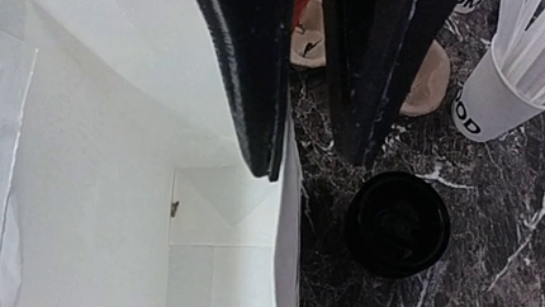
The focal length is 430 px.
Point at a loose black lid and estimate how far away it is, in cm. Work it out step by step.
Position in the image: (396, 225)
Opposite edges: (397, 171), (397, 278)
Size in pixels = 278 - 171 = 107 px
Real size: about 9.0 cm
Distance from the camera = focal length * real size / size in pixels = 430 * 9.0 / 107 = 36.2 cm
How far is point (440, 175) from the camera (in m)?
0.418
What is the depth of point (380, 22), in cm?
7.9
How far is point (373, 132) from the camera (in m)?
0.094
